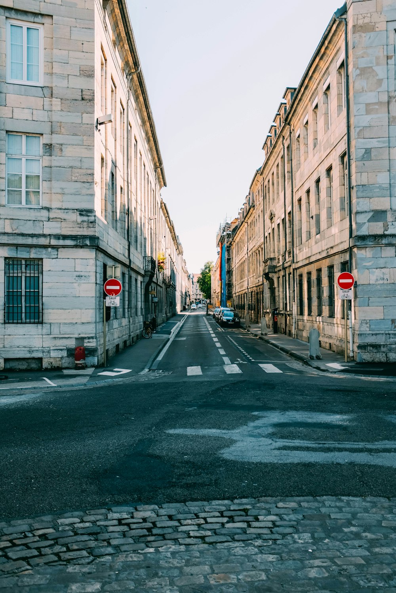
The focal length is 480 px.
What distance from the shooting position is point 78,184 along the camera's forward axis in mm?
16531

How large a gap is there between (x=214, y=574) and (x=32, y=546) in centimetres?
151

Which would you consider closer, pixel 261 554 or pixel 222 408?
pixel 261 554

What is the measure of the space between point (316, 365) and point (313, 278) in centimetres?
920

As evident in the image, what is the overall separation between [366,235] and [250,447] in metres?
12.4

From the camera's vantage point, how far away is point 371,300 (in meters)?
17.0

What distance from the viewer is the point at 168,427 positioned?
782 centimetres

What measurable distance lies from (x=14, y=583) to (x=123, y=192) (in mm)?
23099

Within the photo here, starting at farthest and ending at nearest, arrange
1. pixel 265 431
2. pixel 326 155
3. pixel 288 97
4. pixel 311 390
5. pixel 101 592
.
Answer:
pixel 288 97, pixel 326 155, pixel 311 390, pixel 265 431, pixel 101 592

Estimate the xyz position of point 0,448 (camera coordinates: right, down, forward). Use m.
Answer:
(-2.75, 2.11, 6.71)

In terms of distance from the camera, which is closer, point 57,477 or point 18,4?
point 57,477

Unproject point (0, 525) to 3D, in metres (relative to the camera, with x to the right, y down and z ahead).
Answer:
(-1.75, 2.04, 4.29)

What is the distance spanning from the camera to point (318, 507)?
4.62 meters

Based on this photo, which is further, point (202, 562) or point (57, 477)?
point (57, 477)

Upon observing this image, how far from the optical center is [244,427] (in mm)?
7777

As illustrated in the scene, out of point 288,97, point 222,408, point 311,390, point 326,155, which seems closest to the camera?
point 222,408

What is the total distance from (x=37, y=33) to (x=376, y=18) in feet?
39.3

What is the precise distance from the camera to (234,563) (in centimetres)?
365

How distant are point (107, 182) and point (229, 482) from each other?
16.7 metres

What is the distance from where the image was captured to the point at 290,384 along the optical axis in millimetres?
12242

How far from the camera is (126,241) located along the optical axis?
25.1m

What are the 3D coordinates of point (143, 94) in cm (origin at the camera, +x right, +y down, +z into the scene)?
(-344, -1270, 3028)

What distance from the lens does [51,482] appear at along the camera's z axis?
17.5ft
